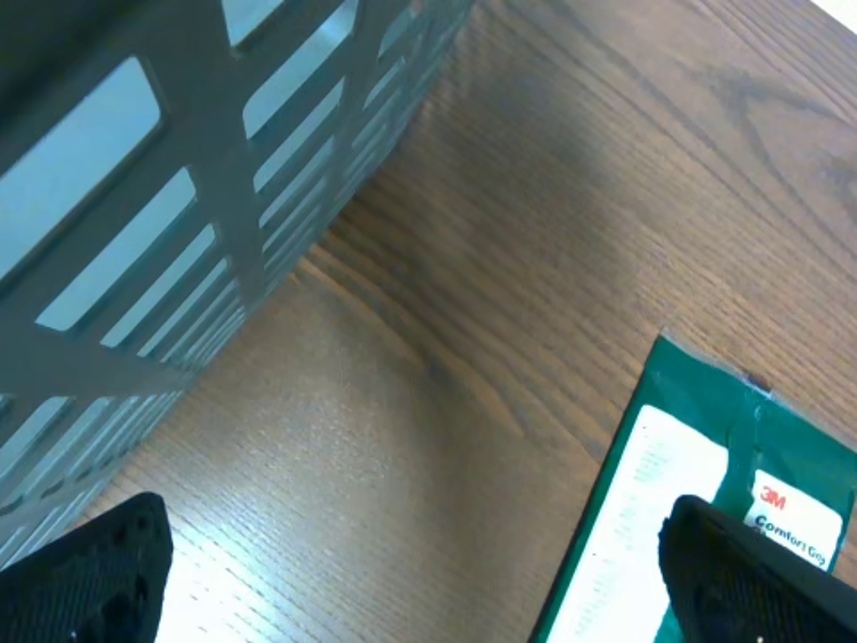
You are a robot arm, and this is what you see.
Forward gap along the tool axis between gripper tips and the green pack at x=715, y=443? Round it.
Roughly 17 centimetres ahead of the tips.
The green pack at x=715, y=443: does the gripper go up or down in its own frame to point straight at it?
The gripper should go down.
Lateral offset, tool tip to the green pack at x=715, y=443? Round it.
Probably 16 centimetres right.
